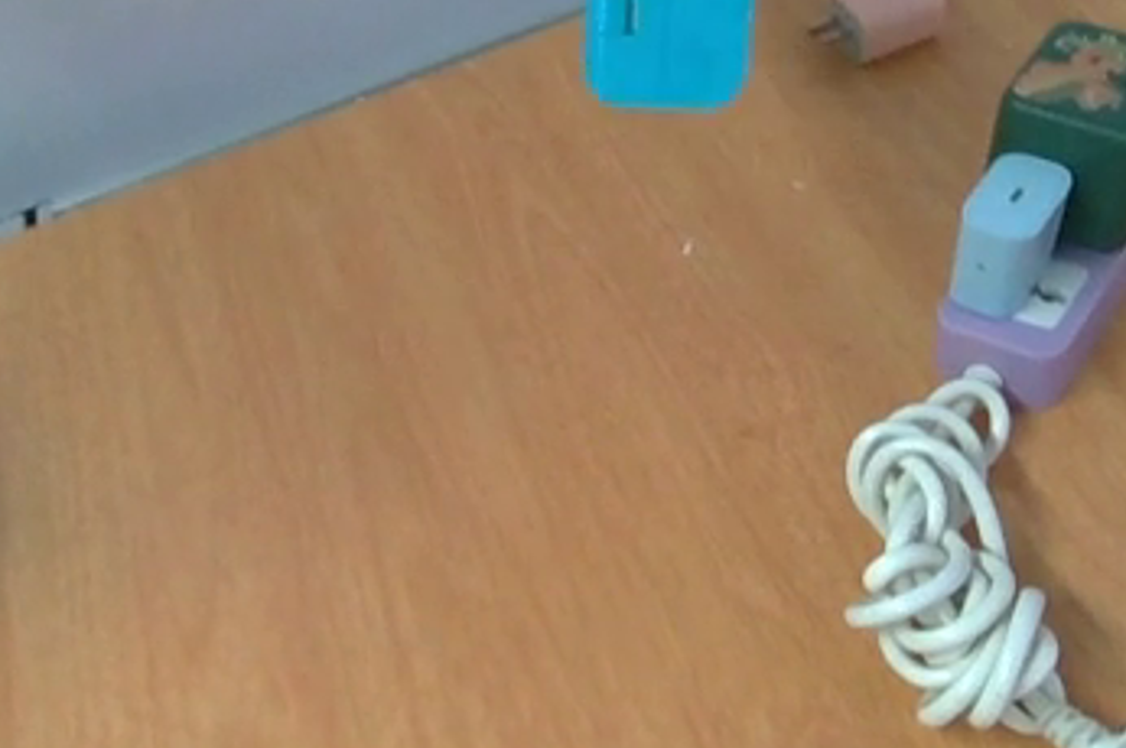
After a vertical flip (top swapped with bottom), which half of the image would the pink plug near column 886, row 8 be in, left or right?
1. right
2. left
1. right
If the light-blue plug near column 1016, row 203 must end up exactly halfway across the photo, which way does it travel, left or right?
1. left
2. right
1. left
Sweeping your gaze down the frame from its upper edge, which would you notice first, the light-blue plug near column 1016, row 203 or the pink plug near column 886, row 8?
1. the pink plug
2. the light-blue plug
1. the pink plug
